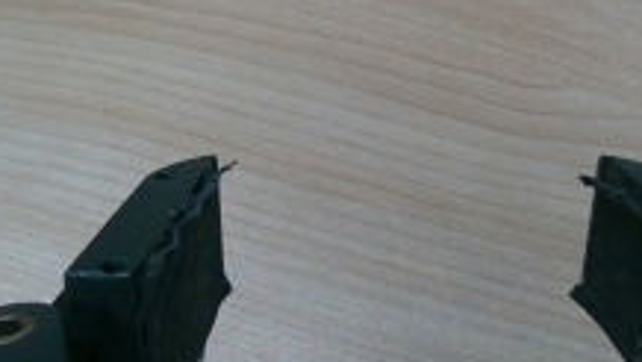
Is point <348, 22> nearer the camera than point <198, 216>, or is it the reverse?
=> Point <198, 216>.
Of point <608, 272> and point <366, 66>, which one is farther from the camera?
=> Point <366, 66> is deeper.
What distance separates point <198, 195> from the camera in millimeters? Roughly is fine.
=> 89 mm, roughly.
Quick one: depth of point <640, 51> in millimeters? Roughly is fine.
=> 193 mm or so.
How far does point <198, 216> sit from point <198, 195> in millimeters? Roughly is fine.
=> It's about 4 mm.
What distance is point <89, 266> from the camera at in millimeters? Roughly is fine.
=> That's 69 mm.
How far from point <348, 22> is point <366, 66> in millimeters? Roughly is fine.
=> Somewhere around 19 mm.
